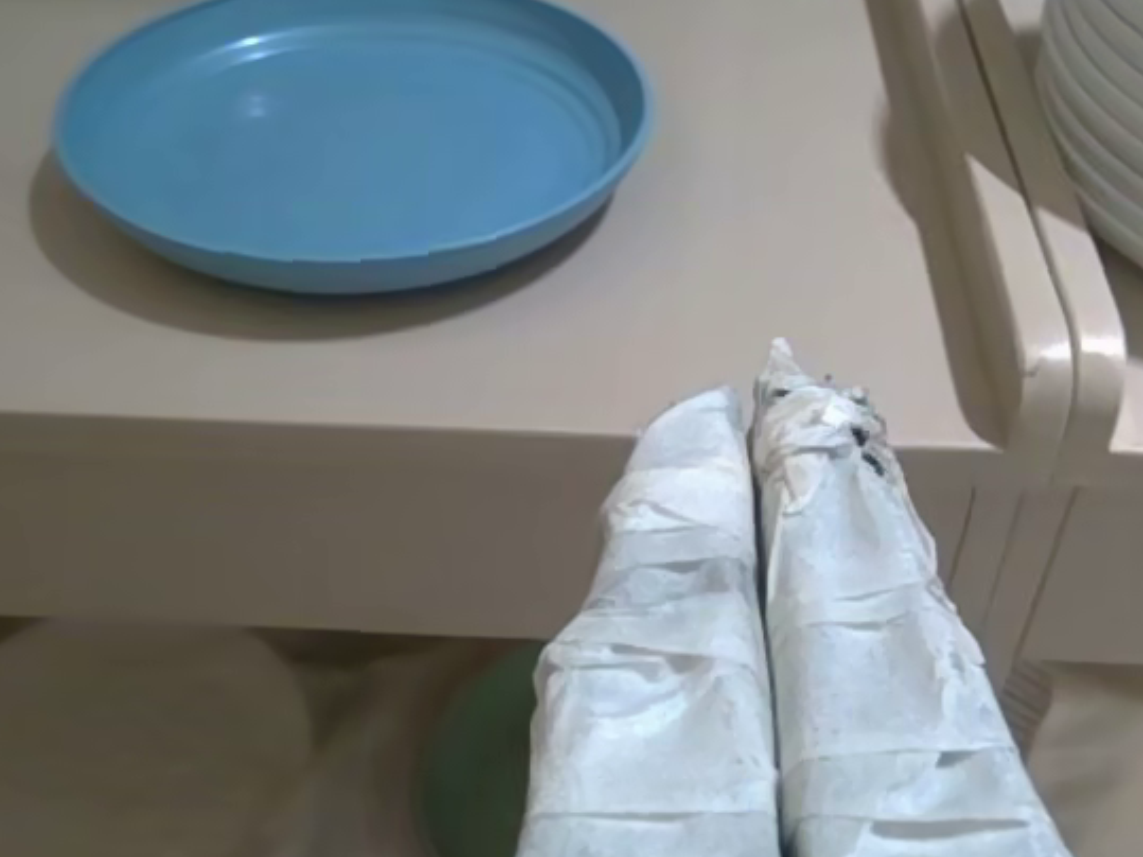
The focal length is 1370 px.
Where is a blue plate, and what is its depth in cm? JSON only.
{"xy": [344, 132], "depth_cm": 47.2}
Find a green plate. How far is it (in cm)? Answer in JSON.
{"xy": [476, 751], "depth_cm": 76.1}
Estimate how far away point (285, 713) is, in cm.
79.3
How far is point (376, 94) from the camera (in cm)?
48.8
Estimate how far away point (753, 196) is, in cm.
45.5
